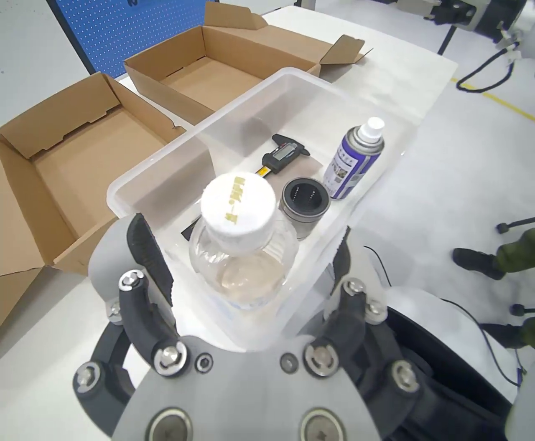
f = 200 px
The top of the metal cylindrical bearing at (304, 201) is 0.072 m above the table.
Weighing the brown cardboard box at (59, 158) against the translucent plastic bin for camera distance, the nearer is the translucent plastic bin.
